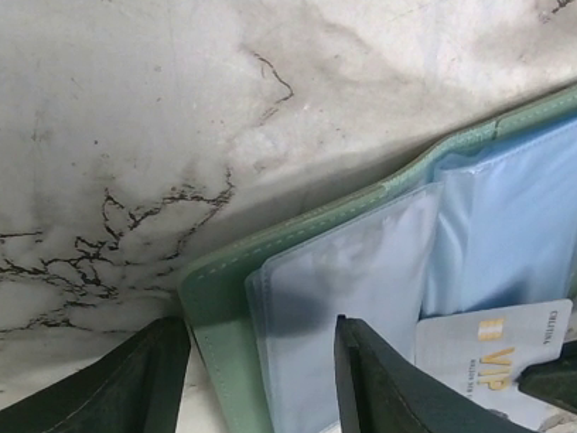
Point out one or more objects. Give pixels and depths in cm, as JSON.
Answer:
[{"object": "white card", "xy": [490, 345], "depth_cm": 20.7}, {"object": "holder", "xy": [225, 360], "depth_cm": 15.4}]

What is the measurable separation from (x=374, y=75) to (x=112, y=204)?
70 millimetres

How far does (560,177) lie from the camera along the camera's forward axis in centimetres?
17.6

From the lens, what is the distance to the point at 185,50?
115mm

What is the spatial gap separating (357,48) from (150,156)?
5.4cm

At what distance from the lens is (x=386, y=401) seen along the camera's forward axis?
87mm

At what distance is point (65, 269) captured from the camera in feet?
0.414

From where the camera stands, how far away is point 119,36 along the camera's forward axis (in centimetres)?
10.7

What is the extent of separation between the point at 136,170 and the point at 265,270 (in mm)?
40

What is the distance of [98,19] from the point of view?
0.342 feet

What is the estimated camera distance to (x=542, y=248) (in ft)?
0.633

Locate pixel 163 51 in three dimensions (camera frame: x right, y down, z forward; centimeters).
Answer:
(-2.5, -3.3, 11.3)

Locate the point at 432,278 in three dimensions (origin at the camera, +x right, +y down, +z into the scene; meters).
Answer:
(0.045, 0.020, 0.175)

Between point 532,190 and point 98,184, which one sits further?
point 532,190

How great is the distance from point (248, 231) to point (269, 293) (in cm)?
1.7

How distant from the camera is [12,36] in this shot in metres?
0.099

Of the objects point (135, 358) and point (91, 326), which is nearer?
point (135, 358)

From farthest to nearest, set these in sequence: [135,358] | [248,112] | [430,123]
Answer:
[430,123] > [248,112] > [135,358]
